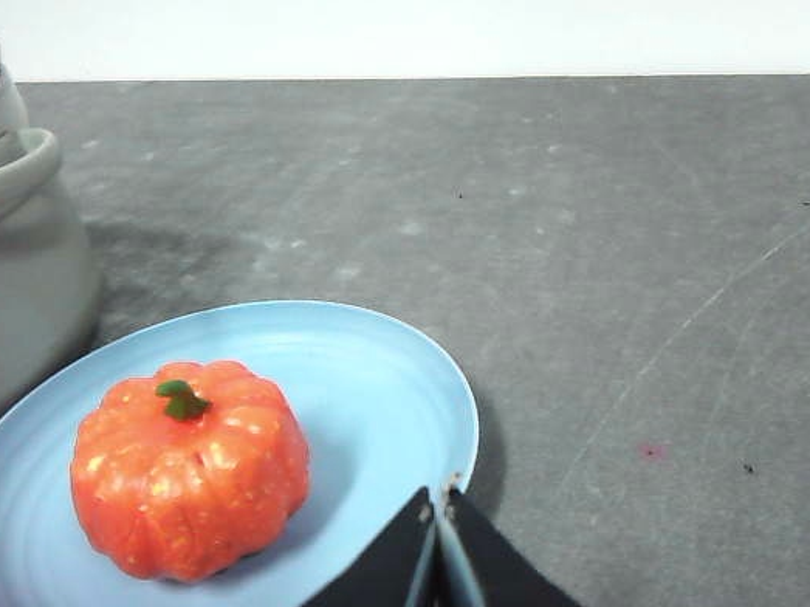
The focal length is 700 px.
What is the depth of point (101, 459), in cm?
22.3
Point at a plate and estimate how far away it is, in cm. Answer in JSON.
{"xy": [378, 389], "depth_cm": 32.1}
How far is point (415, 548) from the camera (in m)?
0.10
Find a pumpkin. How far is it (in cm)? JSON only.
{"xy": [189, 465], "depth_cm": 22.1}
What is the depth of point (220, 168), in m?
0.57
